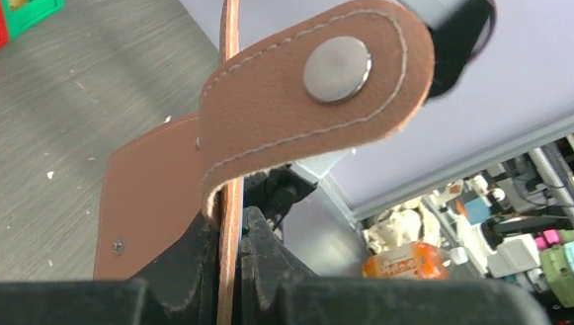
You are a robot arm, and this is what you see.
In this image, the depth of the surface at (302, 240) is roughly 83.4 centimetres.
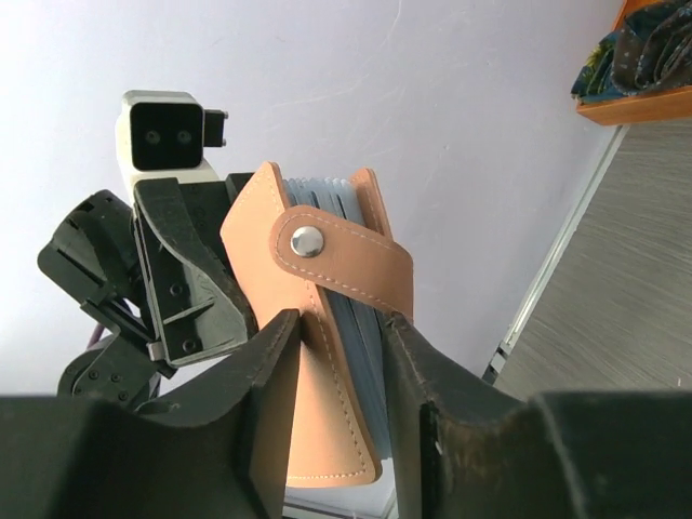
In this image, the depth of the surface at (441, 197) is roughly 63.6 centimetres.
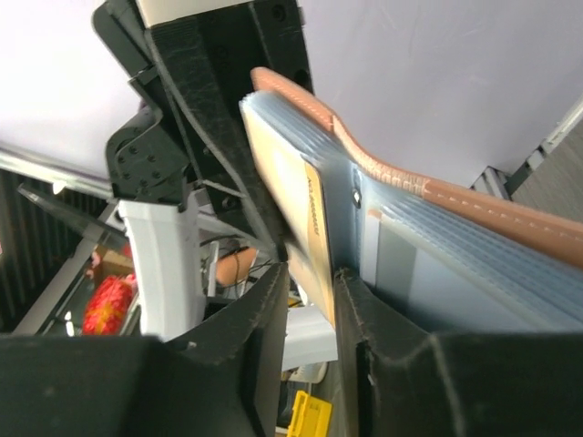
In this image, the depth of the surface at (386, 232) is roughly 10.8 centimetres.
